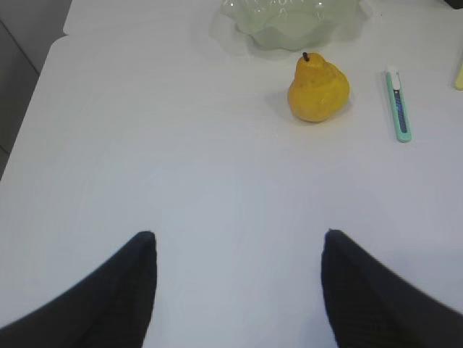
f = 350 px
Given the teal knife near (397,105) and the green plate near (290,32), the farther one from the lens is the green plate.
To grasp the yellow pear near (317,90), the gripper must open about 72mm.
